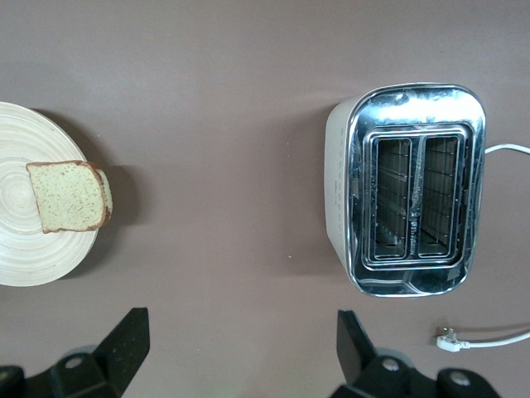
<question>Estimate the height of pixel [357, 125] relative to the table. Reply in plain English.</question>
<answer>Pixel [357, 125] is 179 millimeters above the table.</answer>
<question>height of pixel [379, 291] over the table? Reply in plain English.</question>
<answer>Relative to the table, the height of pixel [379, 291] is 177 millimeters.</answer>
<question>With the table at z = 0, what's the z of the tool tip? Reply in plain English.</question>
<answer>The tool tip's height over the table is 387 millimeters.</answer>
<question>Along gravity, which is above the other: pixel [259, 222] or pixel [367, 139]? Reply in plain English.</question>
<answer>The one that's higher is pixel [367, 139].</answer>
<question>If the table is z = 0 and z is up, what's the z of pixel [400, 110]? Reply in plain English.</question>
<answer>Pixel [400, 110] is 181 millimeters above the table.</answer>
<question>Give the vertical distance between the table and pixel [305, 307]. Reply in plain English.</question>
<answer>Relative to the table, the height of pixel [305, 307] is 0 millimeters.</answer>
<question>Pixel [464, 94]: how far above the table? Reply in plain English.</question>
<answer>Measured up from the table, pixel [464, 94] is at 178 millimeters.</answer>
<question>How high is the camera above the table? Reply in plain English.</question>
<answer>The lens's height over the table is 535 millimeters.</answer>
